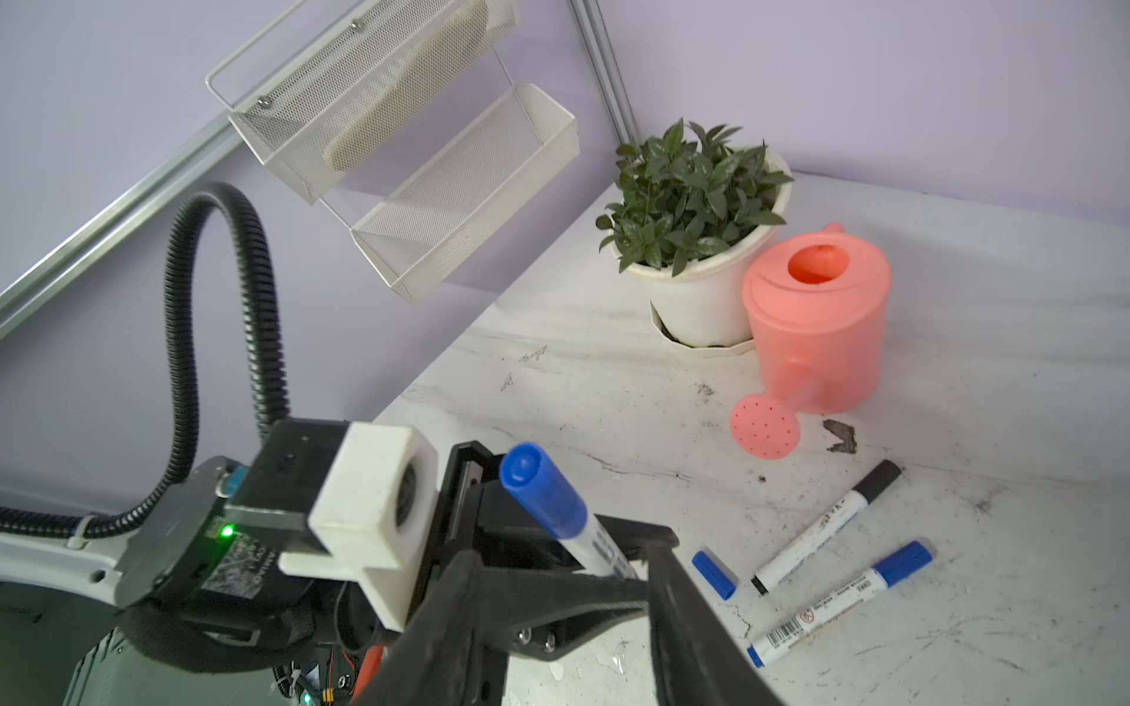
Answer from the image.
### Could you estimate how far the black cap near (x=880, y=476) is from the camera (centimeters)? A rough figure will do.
About 30 cm.

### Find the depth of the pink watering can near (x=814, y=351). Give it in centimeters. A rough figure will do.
I'd say 29 cm.

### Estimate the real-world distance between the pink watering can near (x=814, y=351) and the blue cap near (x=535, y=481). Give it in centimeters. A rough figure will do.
The distance is about 27 cm.

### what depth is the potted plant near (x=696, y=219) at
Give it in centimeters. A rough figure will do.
I'd estimate 32 cm.

